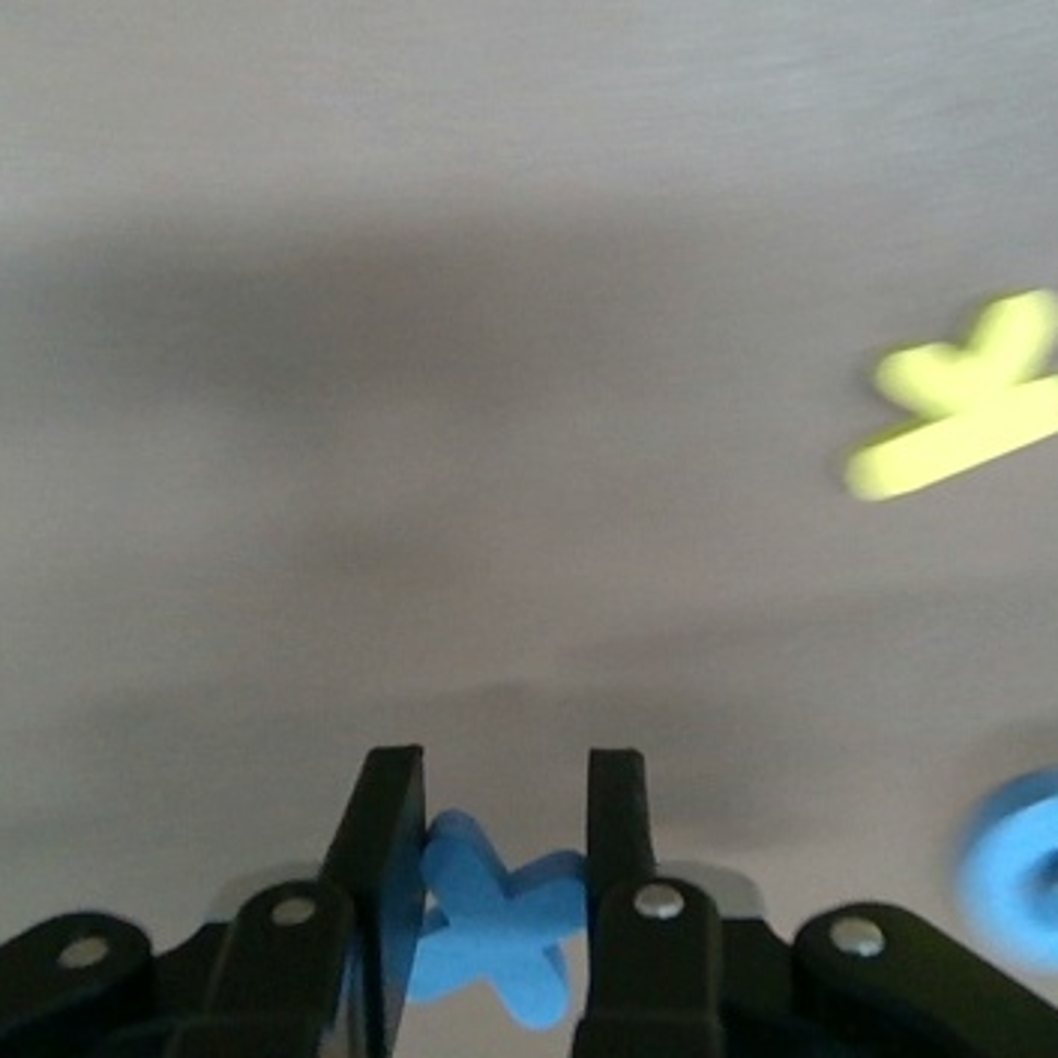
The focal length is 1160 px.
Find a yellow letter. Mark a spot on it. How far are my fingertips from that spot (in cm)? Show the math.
Where the fingertips would meet: pixel (502, 814), depth ≈ 16.4 cm
Yellow letter: pixel (969, 397), depth ≈ 17.2 cm
Ahead = object depth − fingertip depth = 17.2 − 16.4 = 0.8 cm
Right of the fingertips ≈ 6.9 cm
Down from the fingertips ≈ -5.9 cm
Total distance = √(ahead² + right² + down²) = √(0.8² + 6.9² + (-5.9)²) = 9.1 cm
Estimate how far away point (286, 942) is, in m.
0.111
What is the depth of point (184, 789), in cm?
19.4
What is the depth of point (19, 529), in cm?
18.6
